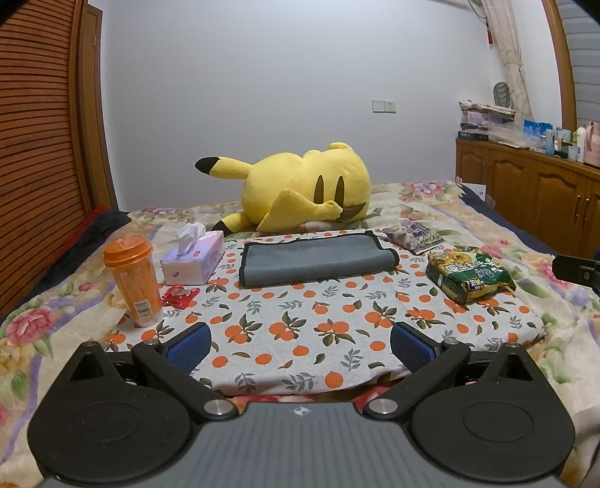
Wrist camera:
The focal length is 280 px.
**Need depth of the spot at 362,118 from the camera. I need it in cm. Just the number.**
167.6

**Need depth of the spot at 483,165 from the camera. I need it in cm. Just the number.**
150.4

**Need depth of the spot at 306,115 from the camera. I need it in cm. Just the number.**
164.9

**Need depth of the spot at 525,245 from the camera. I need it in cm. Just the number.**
62.6

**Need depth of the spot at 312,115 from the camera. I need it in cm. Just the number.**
165.1

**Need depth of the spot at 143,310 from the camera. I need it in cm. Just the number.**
38.6

